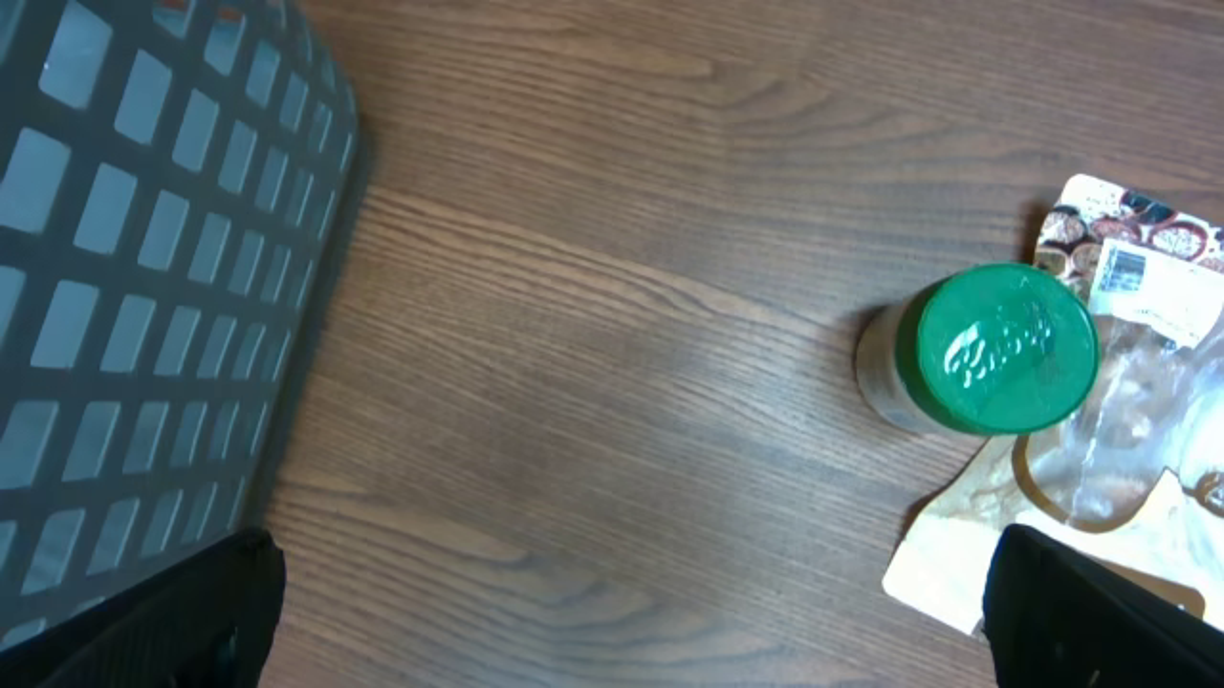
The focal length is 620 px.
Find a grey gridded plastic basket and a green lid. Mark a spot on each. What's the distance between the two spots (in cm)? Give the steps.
Grey gridded plastic basket: pixel (180, 184), depth ≈ 20.6 cm
Green lid: pixel (997, 335), depth ≈ 23.1 cm
Gap in the image plane ≈ 29.2 cm
Depth gap = 23.1 - 20.6 = 2.5 cm
Straight-line distance = √(gap in the image plane² + depth gap²) = √(29.2² + 2.5²) = 29.3 cm
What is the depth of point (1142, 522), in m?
0.274
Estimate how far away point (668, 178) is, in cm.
33.9
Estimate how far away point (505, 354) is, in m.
0.335
